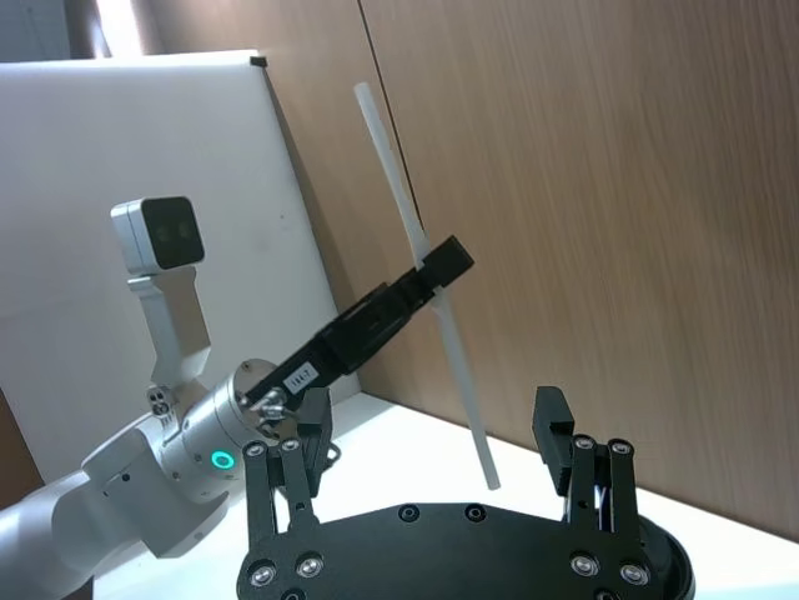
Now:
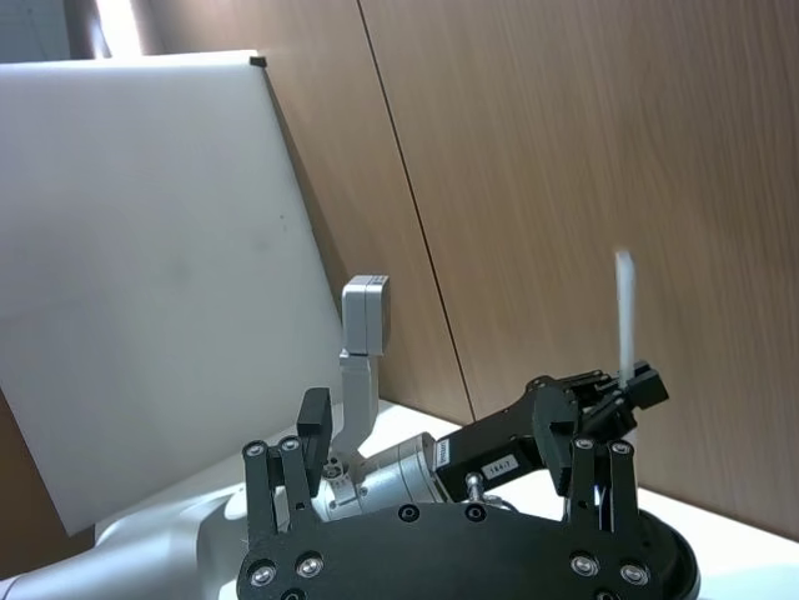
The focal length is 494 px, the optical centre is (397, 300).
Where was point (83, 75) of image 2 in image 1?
[82, 75]
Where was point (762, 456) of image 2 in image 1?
[761, 457]
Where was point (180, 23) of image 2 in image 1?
[180, 22]
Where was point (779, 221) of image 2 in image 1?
[779, 221]
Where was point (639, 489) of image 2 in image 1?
[638, 489]
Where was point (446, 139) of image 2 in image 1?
[446, 139]
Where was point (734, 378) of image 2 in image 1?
[734, 378]
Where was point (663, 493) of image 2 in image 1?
[661, 493]
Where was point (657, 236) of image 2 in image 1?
[657, 236]
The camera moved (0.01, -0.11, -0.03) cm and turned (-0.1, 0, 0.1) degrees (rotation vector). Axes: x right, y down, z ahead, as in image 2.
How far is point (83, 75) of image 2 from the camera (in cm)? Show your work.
In image 1: (82, 75)
Lens distortion: small
With the camera's turn undone = (82, 75) rotated by (0.1, 0, -0.1) degrees = (81, 75)
Parallax in x = 81 - 83 = -2 px, too small to triangulate
Depth ≈ 71.6 cm
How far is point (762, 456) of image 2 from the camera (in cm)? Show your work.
In image 1: (761, 457)
Lens distortion: small
With the camera's turn undone = (761, 457) rotated by (0.1, 0, -0.1) degrees = (761, 455)
Parallax in x = 761 - 762 = -1 px, too small to triangulate
Depth ≈ 36.9 cm
